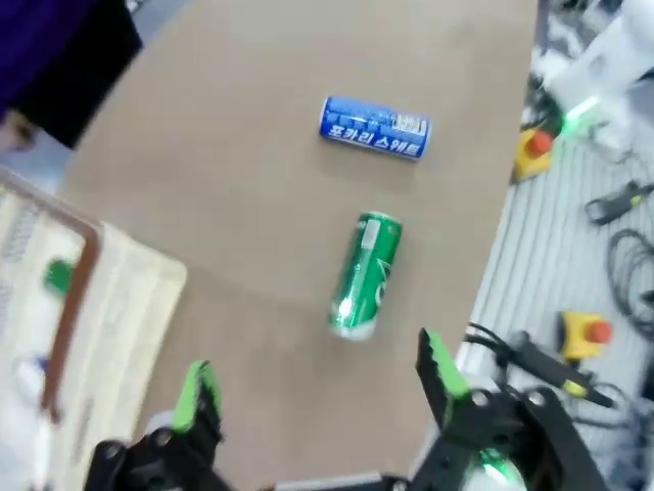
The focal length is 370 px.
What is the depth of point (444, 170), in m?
0.462
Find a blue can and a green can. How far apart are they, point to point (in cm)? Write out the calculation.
Blue can: at (353, 122), depth ≈ 41.3 cm
Green can: at (375, 239), depth ≈ 39.4 cm
Difference in the image plane ≈ 14.3 cm
Depth difference = 41.3 − 39.4 = 1.9 cm
Total distance = √(difference in the image plane² + depth difference²) = √(14.3² + 1.9²) = 14.4 cm
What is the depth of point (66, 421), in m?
0.217
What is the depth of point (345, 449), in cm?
40.1
